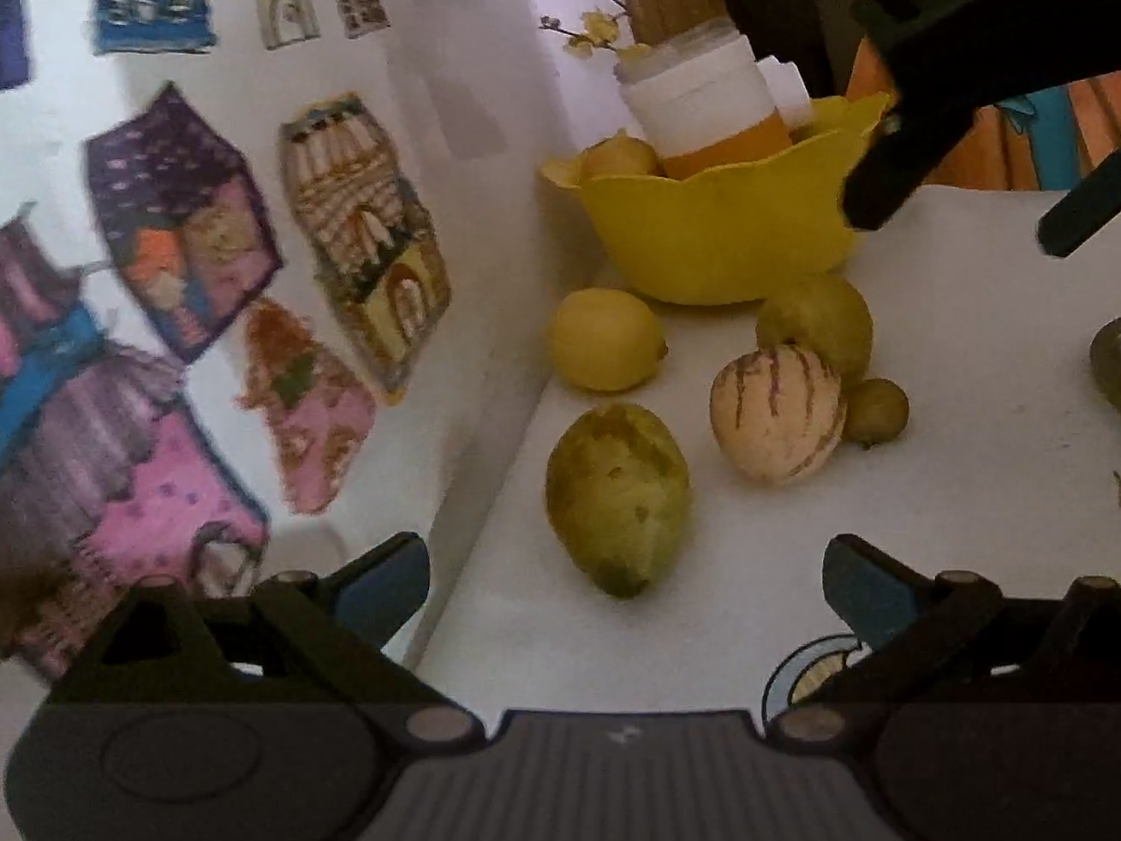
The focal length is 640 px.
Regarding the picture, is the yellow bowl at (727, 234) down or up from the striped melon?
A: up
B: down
A
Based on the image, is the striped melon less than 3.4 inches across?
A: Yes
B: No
A
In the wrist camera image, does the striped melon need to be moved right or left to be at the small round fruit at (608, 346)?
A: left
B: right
A
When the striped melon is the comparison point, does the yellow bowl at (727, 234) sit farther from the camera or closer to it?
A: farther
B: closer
A
